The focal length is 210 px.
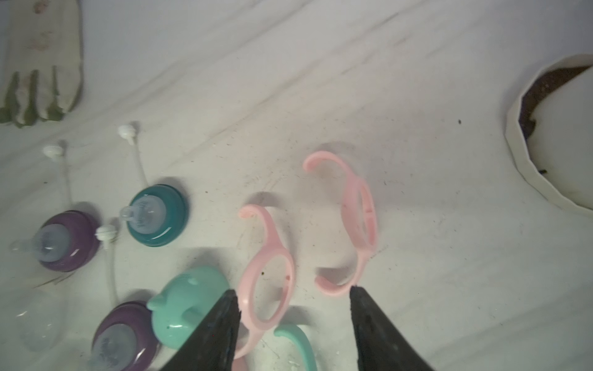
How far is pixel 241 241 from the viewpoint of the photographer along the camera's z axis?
240 millimetres

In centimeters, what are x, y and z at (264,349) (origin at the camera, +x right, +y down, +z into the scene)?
(-3.0, 16.2, 21.5)

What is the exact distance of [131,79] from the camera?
30.8cm

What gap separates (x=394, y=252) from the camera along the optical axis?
218 mm

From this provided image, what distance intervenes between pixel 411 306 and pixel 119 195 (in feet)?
1.192

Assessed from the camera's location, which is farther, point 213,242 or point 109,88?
point 109,88

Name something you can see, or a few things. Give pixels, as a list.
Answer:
- pink handle rings (359, 221)

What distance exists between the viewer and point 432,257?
213 millimetres

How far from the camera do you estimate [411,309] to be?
0.674 ft

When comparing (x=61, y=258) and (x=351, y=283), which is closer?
(x=351, y=283)

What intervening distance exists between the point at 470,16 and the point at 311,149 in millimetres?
258

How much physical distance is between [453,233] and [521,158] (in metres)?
0.100

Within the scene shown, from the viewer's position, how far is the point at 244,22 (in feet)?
0.999

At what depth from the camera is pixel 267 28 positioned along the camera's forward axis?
0.297 metres

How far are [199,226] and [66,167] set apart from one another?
21.9cm

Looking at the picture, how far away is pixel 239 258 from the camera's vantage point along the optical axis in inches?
9.29

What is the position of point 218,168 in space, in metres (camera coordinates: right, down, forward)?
(-0.093, -0.015, 0.262)

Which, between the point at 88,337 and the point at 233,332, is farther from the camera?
the point at 88,337
